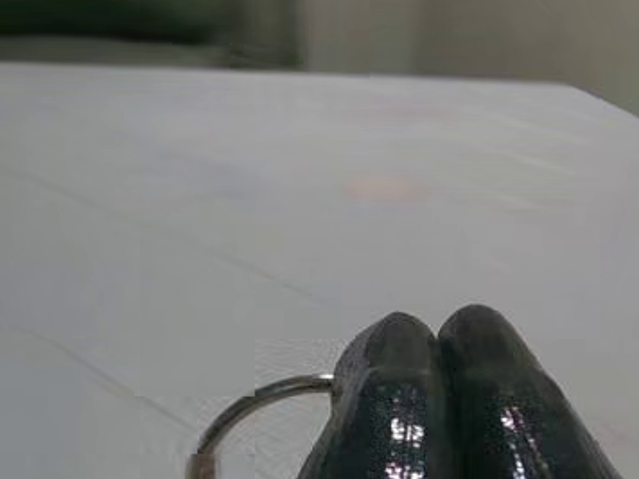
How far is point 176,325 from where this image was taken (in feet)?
1.03

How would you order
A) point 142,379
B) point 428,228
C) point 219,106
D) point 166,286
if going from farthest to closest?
point 219,106 > point 428,228 > point 166,286 > point 142,379

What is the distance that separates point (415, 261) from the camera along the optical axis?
393 mm

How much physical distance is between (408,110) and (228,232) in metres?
0.45

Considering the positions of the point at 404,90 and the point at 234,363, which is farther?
the point at 404,90

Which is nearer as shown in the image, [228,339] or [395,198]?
[228,339]

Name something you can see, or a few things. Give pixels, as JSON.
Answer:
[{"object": "thin metal key ring", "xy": [241, 411]}]

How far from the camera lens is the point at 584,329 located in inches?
13.23

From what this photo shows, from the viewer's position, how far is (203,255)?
0.38 m

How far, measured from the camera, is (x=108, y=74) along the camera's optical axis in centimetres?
89.4

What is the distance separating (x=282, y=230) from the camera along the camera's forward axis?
1.371 feet

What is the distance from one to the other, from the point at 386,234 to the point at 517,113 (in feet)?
1.37

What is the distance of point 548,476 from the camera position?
61 millimetres

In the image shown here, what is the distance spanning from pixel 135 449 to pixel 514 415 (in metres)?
0.19

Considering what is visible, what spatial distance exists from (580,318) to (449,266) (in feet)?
0.25

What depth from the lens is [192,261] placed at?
0.37 meters

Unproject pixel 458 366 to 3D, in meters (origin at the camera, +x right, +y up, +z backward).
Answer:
(0.016, -0.014, -0.080)

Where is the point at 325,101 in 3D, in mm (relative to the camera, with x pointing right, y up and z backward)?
(8, 154, -833)
